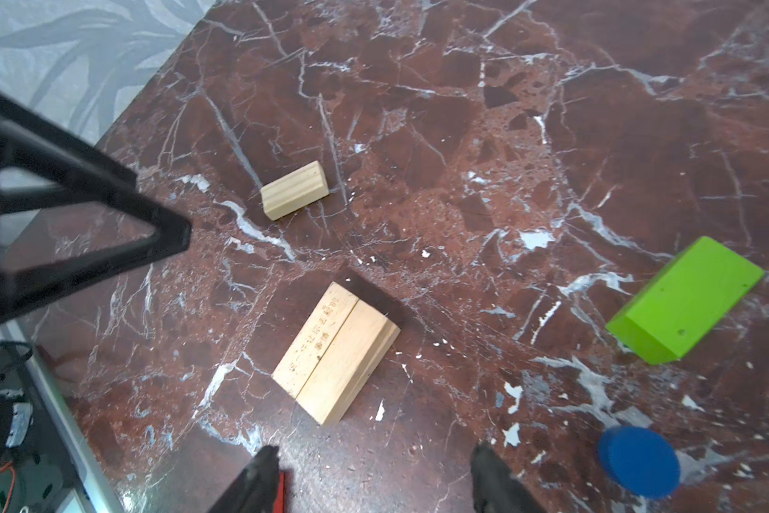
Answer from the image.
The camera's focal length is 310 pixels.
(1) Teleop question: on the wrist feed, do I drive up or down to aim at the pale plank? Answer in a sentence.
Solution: In the camera picture, the vertical way to aim at the pale plank is up.
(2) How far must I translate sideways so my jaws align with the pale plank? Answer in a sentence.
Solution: The sideways correction needed to align the end effector with the pale plank is 6.7 centimeters left.
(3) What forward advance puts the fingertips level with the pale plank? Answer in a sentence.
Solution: Along the tool axis, the pale plank sits beyond the tool tip by 23.0 centimeters.
